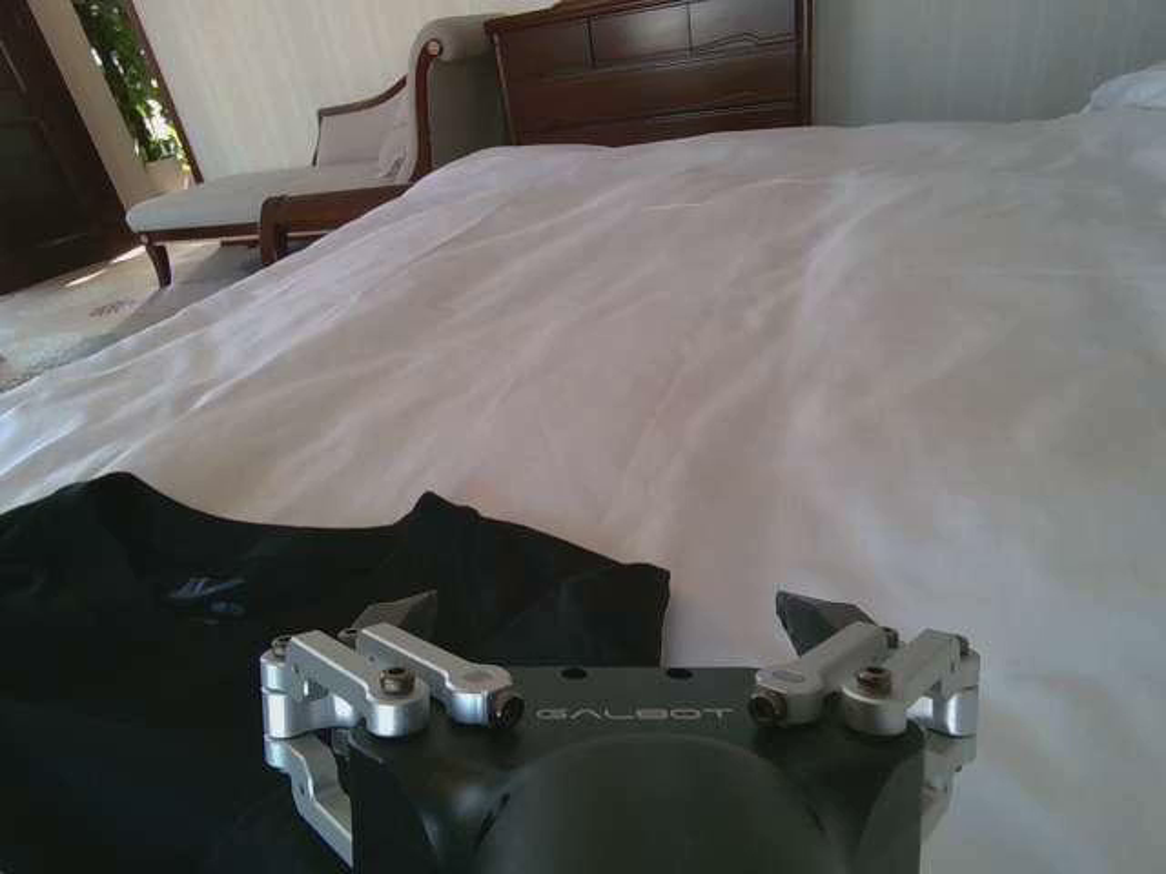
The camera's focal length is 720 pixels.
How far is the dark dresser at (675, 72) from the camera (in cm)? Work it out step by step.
Real size ~ 112.8 cm
Opposite edges: (500, 72), (811, 72)
Apparent size = 811 - 500 = 311 px
Depth = focal length * real size / apparent size = 720 * 112.8 / 311 = 261.1 cm
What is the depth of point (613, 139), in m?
2.64
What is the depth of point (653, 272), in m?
0.60
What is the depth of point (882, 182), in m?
0.72
